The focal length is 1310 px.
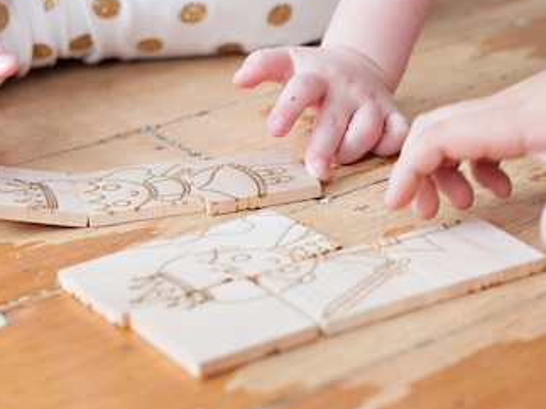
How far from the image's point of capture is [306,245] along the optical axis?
0.74 metres

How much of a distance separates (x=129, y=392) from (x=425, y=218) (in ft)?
0.73

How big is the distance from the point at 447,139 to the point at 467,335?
0.35 feet

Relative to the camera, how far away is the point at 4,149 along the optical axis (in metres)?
0.92

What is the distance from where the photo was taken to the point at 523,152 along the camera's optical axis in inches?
27.6

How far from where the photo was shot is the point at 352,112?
2.89 feet

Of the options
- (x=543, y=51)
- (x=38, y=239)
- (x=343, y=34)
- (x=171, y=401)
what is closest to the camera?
(x=171, y=401)

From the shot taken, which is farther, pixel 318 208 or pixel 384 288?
pixel 318 208

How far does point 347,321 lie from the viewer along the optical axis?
67 cm

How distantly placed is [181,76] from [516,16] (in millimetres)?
319

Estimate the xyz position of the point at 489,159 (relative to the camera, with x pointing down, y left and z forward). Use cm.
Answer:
(-3, -12, 74)

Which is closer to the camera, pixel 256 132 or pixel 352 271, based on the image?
pixel 352 271

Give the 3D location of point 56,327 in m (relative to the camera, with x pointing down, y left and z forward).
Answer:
(0.06, 0.11, 0.69)

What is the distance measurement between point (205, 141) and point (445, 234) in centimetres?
24

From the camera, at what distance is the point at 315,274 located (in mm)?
709

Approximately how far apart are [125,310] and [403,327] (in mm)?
142

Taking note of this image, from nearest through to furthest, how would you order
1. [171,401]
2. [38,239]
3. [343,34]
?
[171,401]
[38,239]
[343,34]

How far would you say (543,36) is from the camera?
44.4 inches

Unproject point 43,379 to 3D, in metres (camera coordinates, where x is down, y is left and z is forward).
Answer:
(0.09, 0.11, 0.64)

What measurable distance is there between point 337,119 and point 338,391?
11.1 inches

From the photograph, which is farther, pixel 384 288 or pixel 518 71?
pixel 518 71

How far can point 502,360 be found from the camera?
0.65 meters

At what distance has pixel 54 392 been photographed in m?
0.63
